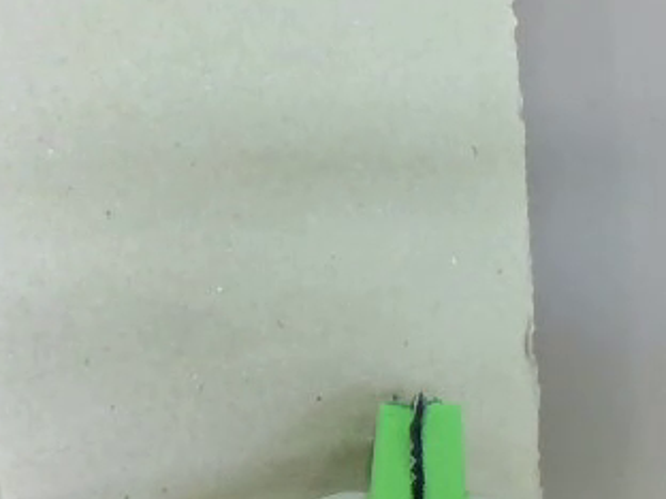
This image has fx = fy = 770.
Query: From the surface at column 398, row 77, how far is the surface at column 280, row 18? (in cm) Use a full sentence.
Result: Taking depth into account, the surface at column 398, row 77 and the surface at column 280, row 18 are 2.3 cm apart.
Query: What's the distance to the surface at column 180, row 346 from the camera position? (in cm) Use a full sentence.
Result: The distance between the camera and the surface at column 180, row 346 comes out to 13.3 cm.
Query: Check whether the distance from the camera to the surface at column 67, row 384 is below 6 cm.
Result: No
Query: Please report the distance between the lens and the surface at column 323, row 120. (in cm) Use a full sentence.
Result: The estimated depth of the surface at column 323, row 120 from the camera is 13.0 cm.
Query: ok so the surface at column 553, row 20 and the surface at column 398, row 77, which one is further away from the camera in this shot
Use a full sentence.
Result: Ranking the surface at column 553, row 20 and the surface at column 398, row 77 by depth, the farther comes out as the surface at column 553, row 20.
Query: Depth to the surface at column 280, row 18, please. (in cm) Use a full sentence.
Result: The z-distance from the camera to the surface at column 280, row 18 is 12.8 cm.
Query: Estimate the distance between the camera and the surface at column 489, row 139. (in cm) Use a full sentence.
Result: In this image, the depth of the surface at column 489, row 139 is roughly 13.1 cm.
